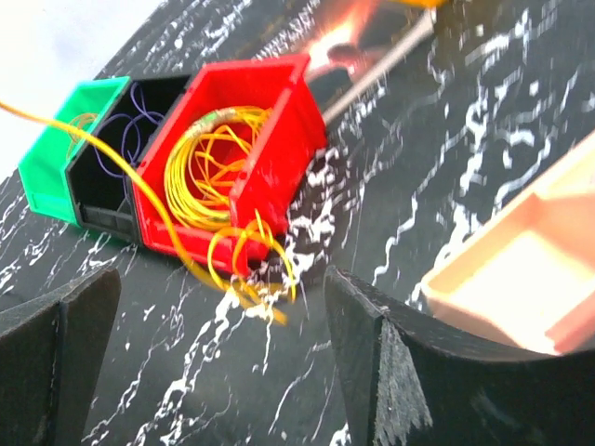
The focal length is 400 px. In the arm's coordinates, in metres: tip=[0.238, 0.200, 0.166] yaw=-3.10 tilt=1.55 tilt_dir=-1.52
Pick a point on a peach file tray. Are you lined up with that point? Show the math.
Peach file tray: pixel (530, 288)
Spot straight below the gripper: (344, 384)
Gap right in the image ≈ 0.118 m
Gap up in the image ≈ 0.033 m
Image right, in the arm's axes = (cos(yaw), sin(yaw)) = (cos(-3.10), sin(-3.10)) = (-0.999, -0.042)
Image up, in the arm's axes = (-sin(yaw), cos(yaw)) = (0.042, -0.999)
Move = gap right * image right + gap up * image up = 0.118 * (-0.999, -0.042) + 0.033 * (0.042, -0.999) = (-0.116, -0.038) m
Target = tip + move = (0.238, 0.200) + (-0.116, -0.038) = (0.122, 0.162) m
Distance to move = sqrt((-0.116)^2 + (-0.038)^2) = 0.122 m
Lined up (within 0.02 m)? 0.122 >= 0.02, so no
